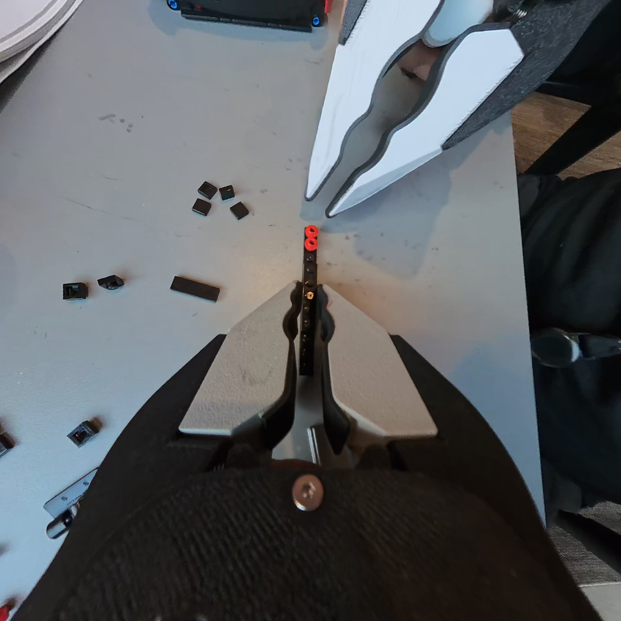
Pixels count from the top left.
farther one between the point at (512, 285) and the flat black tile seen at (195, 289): point at (512, 285)
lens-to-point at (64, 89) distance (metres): 0.149
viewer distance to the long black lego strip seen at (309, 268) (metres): 0.152
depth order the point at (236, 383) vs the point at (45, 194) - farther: point at (45, 194)
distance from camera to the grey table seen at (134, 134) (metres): 0.152
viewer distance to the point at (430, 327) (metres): 0.166
